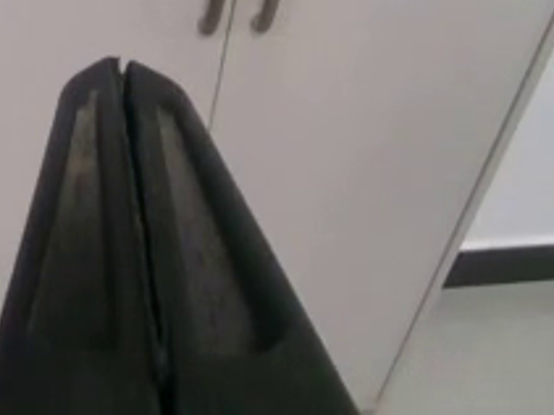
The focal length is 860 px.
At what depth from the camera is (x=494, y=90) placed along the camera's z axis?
32.35 inches

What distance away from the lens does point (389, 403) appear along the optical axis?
1.288m

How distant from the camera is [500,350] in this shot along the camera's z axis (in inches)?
55.46

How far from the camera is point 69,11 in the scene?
0.581 m

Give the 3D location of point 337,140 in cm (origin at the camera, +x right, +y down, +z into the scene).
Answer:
(5.1, -6.2, 81.2)

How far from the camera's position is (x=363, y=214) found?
897 mm

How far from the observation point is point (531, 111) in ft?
4.226

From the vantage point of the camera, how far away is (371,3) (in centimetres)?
71.0

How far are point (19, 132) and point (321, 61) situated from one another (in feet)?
0.850

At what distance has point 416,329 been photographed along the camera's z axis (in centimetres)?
104.5

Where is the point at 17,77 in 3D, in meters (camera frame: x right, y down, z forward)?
(-0.188, -0.094, 0.602)

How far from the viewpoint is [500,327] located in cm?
143.7

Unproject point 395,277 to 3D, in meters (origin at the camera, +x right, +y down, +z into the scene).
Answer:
(0.118, 0.072, 0.983)
